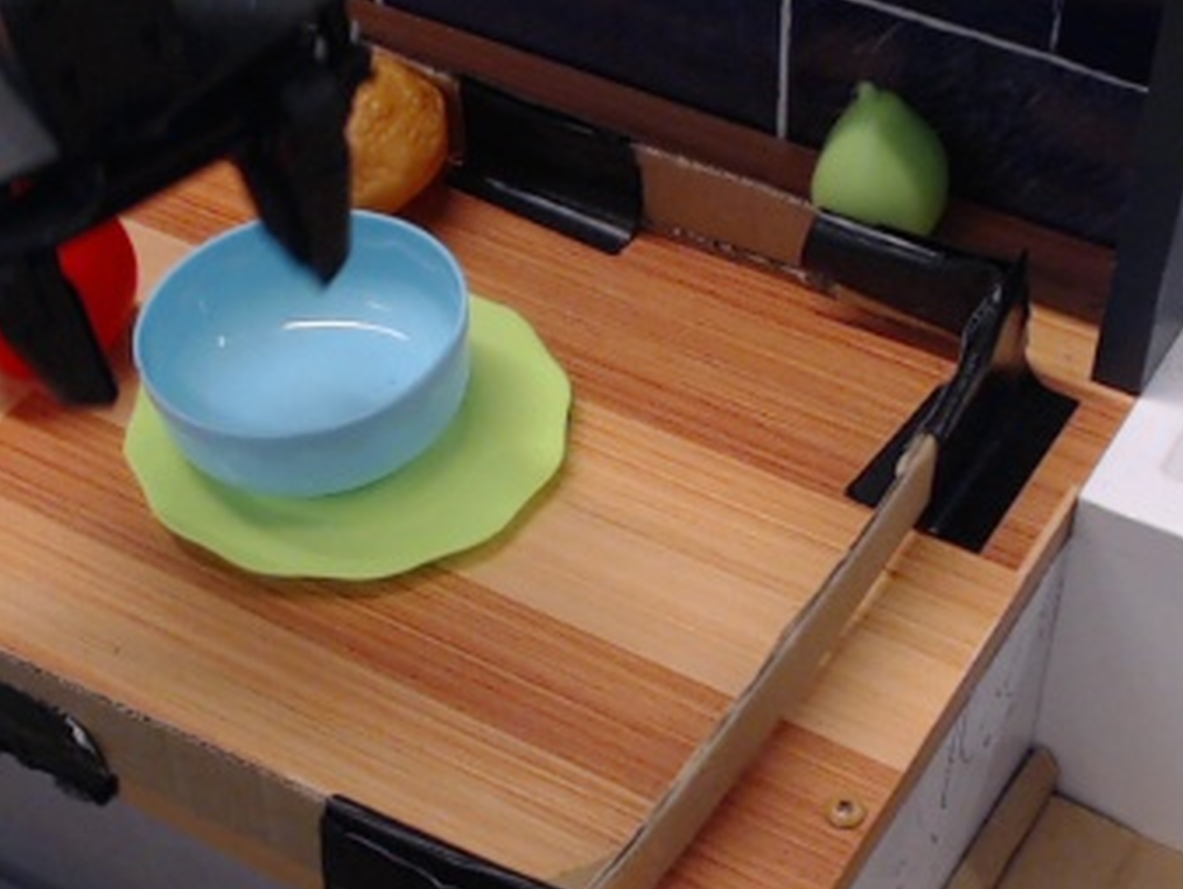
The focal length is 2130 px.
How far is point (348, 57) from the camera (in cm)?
40.9
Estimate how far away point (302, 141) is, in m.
0.404
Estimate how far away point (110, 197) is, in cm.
39.8
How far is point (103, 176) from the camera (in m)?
0.397
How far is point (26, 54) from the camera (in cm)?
35.7
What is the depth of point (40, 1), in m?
0.349
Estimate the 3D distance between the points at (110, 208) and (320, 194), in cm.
4.1
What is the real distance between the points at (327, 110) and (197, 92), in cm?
2.8
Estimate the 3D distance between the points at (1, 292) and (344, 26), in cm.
8.2
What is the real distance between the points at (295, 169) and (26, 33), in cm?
6.8
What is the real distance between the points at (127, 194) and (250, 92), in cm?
3.0
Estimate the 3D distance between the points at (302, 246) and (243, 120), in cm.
3.8
